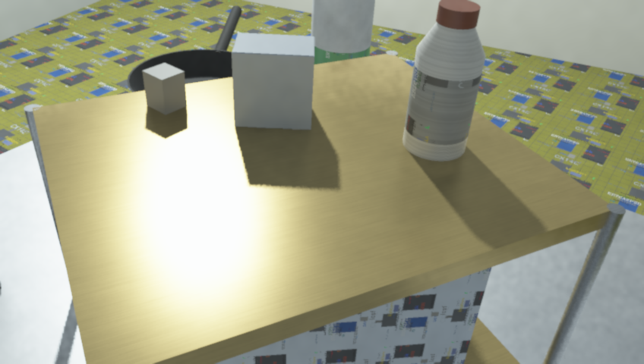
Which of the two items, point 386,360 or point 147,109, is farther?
point 147,109

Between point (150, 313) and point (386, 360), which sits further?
point (386, 360)

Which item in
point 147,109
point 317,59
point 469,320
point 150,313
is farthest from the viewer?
point 317,59

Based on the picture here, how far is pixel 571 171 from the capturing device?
2.653 metres

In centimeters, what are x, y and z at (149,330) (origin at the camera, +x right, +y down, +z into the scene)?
(-9.2, 8.0, 31.7)

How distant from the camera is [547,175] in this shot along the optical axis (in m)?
0.464

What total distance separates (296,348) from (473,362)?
0.207m

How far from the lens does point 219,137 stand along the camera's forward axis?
485 millimetres

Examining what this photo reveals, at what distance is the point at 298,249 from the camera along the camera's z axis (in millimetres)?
376

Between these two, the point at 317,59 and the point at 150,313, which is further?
the point at 317,59

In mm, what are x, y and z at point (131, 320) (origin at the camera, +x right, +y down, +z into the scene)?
(-104, 75, 321)

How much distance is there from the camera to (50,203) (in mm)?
561

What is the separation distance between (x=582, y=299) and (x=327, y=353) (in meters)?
0.210

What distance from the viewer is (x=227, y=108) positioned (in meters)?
0.527

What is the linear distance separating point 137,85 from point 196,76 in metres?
0.125

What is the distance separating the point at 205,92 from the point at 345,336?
0.257 m

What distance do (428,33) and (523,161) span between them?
132 mm

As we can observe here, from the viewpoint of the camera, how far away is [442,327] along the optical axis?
1.518 ft

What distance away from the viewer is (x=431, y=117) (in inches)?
17.85

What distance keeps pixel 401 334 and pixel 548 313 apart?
26.7 centimetres

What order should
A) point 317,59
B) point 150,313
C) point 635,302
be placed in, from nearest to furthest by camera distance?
point 150,313 → point 635,302 → point 317,59

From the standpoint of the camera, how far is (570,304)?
48.5 centimetres

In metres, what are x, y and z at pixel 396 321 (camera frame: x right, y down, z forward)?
(0.057, 0.107, 0.451)
